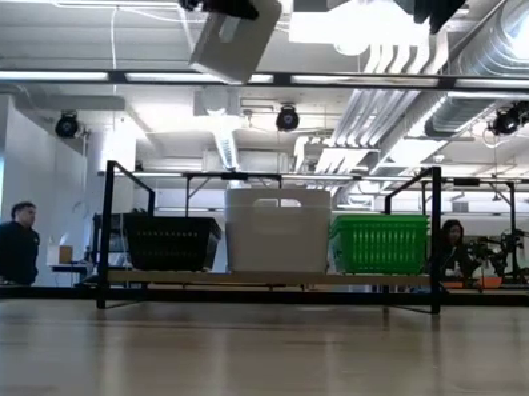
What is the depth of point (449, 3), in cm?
44.2
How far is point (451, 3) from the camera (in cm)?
44.1
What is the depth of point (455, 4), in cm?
43.8
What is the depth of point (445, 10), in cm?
44.4
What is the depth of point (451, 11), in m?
0.442
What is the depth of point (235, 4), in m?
0.592
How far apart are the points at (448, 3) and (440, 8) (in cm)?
0.9
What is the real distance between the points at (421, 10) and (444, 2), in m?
0.033
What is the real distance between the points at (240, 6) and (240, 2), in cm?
0.5
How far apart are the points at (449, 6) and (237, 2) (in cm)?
28.3
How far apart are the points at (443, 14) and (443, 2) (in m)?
0.014
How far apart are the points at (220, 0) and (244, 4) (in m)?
0.036
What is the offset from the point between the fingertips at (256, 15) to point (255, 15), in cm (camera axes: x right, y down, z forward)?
-0.2, 0.3, -0.5
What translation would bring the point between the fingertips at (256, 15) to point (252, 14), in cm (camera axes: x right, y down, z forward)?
-0.6, 0.2, -0.8
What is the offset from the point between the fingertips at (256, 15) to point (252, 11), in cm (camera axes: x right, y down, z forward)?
-0.5, 0.0, -1.0
